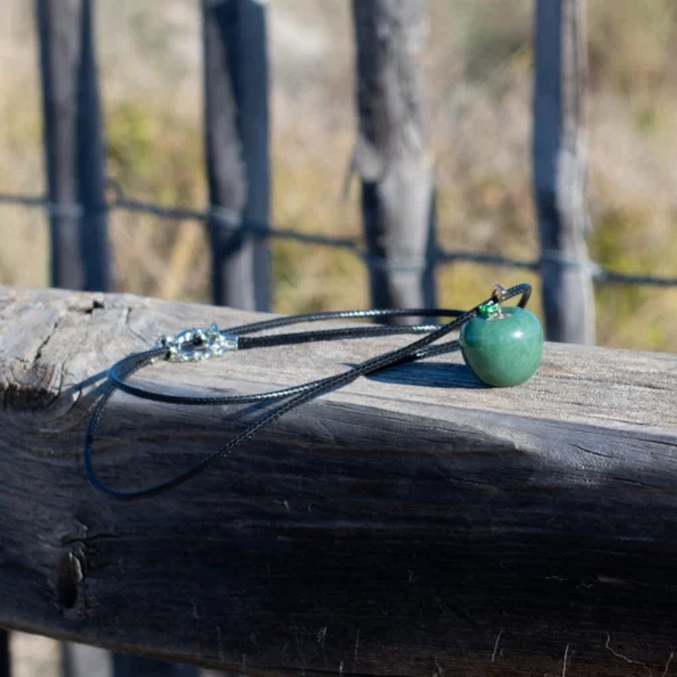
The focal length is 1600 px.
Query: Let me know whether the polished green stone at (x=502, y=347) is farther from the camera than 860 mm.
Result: No.
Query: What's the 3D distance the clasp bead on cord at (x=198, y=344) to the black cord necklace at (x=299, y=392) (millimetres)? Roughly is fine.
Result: 45 mm.
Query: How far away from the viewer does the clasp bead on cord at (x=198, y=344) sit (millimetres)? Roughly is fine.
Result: 417 mm.
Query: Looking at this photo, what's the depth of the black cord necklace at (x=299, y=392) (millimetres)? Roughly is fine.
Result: 382 mm.
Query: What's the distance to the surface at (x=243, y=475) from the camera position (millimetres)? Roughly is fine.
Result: 387 mm.
